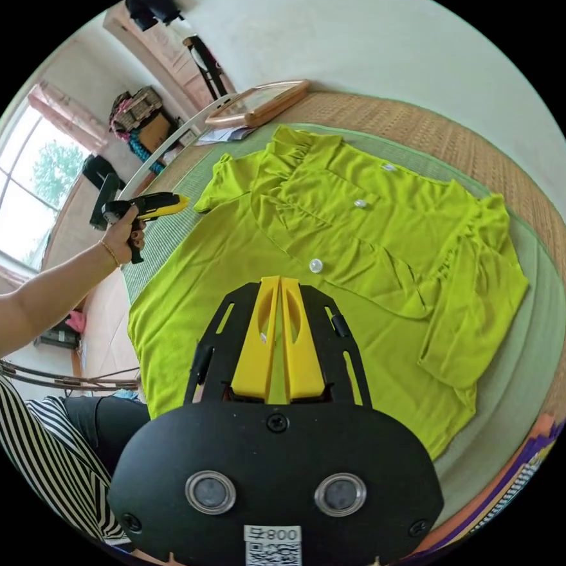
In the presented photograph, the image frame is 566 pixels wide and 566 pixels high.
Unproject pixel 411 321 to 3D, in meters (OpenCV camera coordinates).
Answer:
(0.211, 0.062, 0.250)

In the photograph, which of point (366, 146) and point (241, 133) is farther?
point (241, 133)

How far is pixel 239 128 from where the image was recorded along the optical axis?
0.61m

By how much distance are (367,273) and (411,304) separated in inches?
3.66

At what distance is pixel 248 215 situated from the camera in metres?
0.43

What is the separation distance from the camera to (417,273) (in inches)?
10.60

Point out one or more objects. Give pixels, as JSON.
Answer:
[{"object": "green woven mat", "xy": [533, 330]}]

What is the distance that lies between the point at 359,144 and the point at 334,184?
193 millimetres

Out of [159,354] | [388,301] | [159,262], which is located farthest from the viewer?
[159,262]

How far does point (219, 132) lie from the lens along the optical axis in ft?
2.25

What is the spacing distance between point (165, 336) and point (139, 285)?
10.66 inches

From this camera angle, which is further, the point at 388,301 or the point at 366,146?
the point at 366,146

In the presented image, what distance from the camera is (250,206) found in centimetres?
44.1

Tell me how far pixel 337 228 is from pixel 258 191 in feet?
0.76

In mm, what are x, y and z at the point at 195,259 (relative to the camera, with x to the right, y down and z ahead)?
(-236, -64, 449)

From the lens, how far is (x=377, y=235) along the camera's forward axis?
12.38 inches

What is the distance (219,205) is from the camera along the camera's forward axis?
46.6 cm

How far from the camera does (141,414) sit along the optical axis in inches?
12.79
